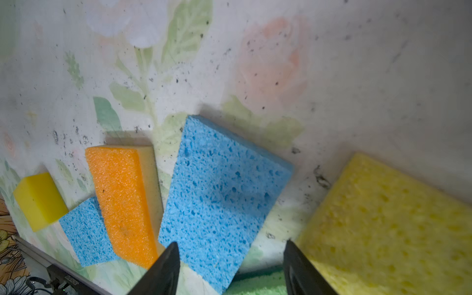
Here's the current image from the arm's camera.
Prompt: Is it correct to say that the green sponge seen at (269,284) sits farther from the camera than the yellow sponge seen at (386,239)? Format: JSON
Response: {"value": "yes"}

Prompt: Scanning the image from right to left, is the green sponge seen at (269,284) passed before the yellow sponge seen at (386,239)? Format: JSON
Response: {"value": "no"}

Prompt: In the OpenGL convention, where the camera looks down the negative z axis, which object has the more negative z value, the yellow sponge seen at (386,239) or the green sponge seen at (269,284)? Format: JSON
Response: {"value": "the green sponge"}

Prompt: Which way should the orange underside seen at (113,164) slide to get closer to the centre of the photo, left or right? Format: JSON
Response: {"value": "right"}

Prompt: Turn the image a quarter turn counterclockwise. Which of the yellow sponge seen at (386,239) or the orange underside seen at (113,164) would then be further left? Format: JSON
Response: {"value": "the orange underside"}

